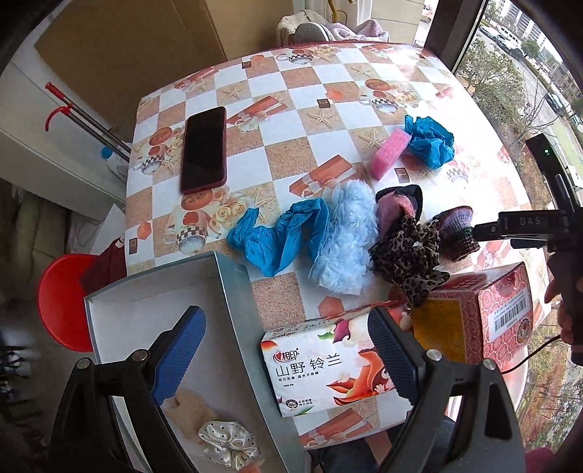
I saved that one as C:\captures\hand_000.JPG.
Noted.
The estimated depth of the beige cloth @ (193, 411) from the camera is 212 mm.
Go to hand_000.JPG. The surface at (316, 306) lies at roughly 264 mm from the camera.
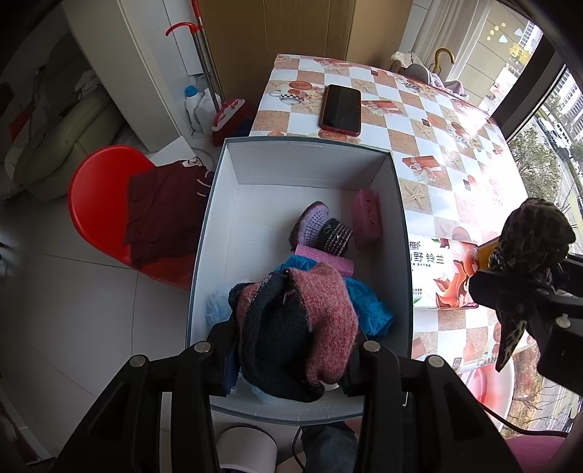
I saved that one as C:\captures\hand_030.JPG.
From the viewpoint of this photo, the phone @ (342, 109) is 375 mm away.
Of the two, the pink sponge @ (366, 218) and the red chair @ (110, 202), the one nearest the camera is the pink sponge.
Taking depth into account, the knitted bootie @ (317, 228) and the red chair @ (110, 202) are 591 mm apart.
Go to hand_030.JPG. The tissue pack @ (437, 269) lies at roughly 227 mm from the camera.
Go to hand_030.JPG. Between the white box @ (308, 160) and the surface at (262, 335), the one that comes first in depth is the surface at (262, 335).
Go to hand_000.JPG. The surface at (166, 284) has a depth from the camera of 245 mm.
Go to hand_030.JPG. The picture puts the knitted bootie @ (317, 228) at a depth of 259 mm.
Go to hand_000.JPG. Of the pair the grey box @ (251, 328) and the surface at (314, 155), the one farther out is the surface at (314, 155).
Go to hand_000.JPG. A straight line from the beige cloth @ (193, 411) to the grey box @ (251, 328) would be 153 mm long.
